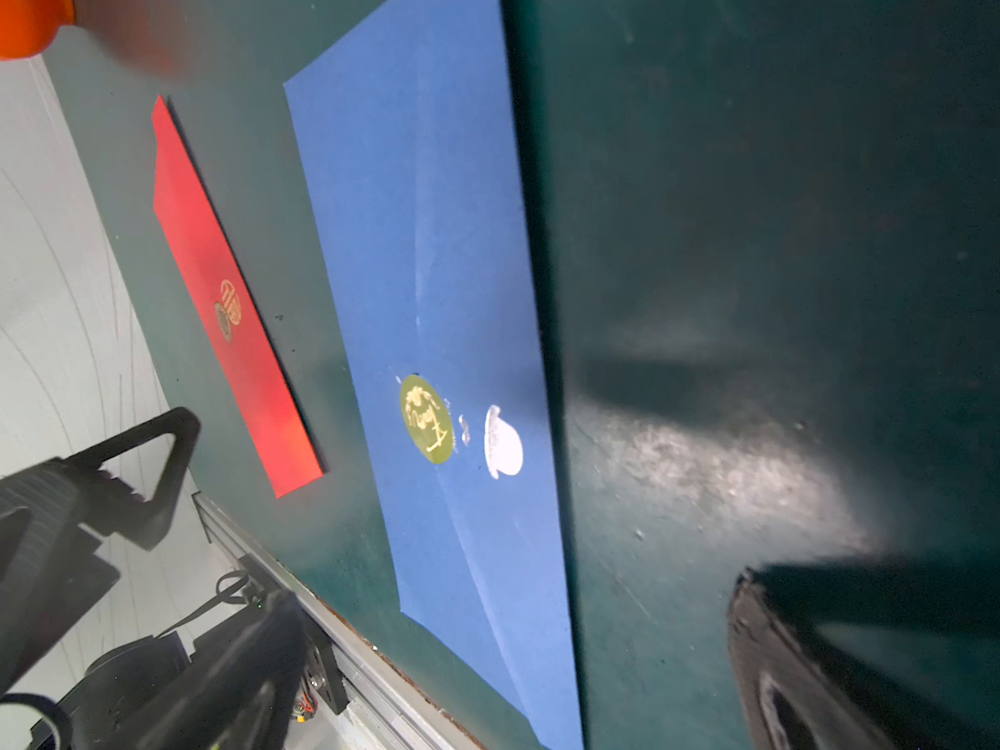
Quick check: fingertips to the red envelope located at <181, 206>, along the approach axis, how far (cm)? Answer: 22.9 centimetres.
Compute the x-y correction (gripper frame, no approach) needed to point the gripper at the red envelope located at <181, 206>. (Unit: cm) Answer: Left by 21.0 centimetres; up by 5.0 centimetres.
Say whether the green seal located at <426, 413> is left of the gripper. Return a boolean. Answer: True
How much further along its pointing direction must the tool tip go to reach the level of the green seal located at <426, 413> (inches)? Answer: 2.8 inches.
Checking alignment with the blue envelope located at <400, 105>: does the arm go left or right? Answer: Left.
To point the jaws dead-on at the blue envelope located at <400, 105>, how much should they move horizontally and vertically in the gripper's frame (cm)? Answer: Left by 3.2 centimetres; up by 9.5 centimetres.
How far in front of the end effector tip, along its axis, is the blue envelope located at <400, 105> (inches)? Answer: 3.1 inches.
